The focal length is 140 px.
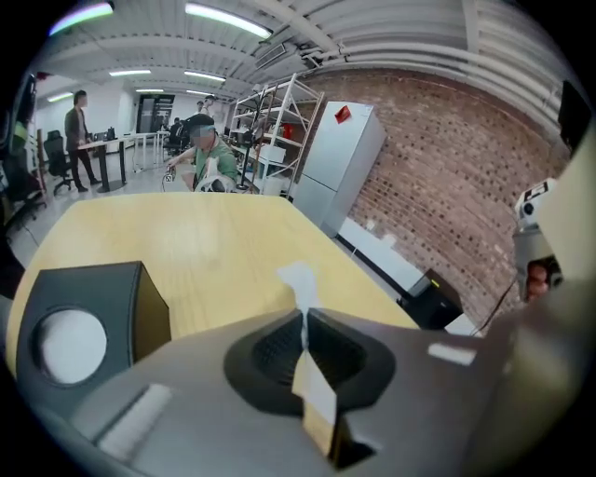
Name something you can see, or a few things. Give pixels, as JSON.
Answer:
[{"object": "white paper tissue", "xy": [298, 278]}]

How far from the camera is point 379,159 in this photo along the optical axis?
4.647ft

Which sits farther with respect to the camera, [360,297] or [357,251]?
[357,251]

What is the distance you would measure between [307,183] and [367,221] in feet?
2.867

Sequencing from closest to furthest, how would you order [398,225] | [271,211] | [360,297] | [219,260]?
1. [219,260]
2. [360,297]
3. [271,211]
4. [398,225]

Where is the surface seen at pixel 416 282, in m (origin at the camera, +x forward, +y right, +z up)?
(1.238, 1.248, -0.486)

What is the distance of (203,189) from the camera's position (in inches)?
33.22

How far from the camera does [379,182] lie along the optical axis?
1.474 metres

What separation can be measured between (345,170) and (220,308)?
1.344m

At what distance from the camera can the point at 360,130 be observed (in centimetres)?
98.4

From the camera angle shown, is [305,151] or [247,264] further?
[305,151]

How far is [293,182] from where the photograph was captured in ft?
8.220

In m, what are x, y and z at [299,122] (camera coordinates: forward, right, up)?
(2.039, -0.040, 2.014)

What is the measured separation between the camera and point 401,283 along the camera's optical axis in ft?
4.657

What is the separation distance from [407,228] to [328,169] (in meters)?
1.070

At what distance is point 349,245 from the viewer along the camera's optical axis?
1878 millimetres

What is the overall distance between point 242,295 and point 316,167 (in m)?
1.498

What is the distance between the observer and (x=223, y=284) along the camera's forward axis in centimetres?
16.0
